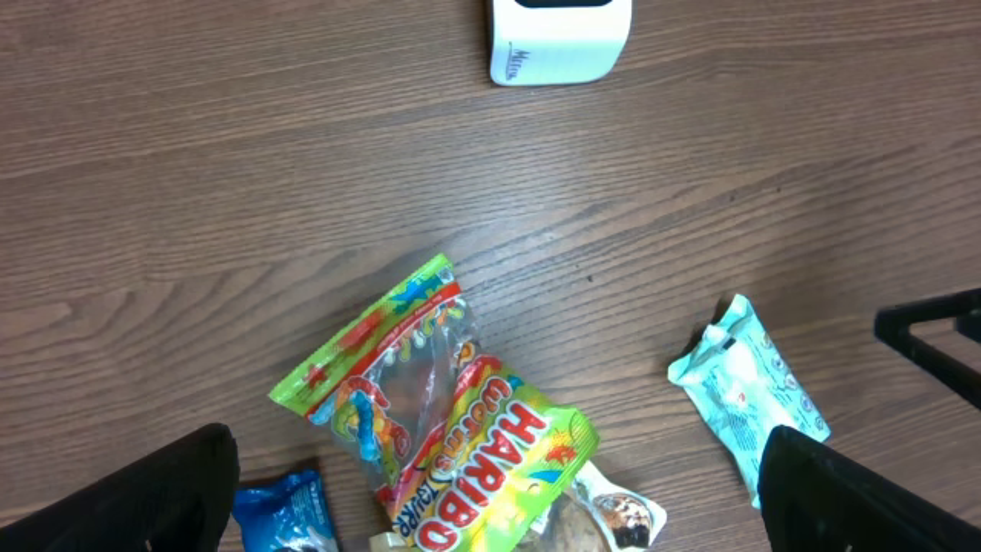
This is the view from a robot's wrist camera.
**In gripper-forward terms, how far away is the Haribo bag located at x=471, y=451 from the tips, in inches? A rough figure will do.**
6 in.

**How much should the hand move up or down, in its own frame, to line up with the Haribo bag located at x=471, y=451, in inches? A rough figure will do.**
Down 6 in.

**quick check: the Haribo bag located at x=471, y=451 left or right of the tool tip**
Left.

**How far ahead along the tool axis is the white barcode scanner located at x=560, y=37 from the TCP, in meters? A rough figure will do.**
0.28 m.

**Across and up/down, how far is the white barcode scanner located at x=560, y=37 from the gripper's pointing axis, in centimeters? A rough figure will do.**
Right 4 cm, up 7 cm.

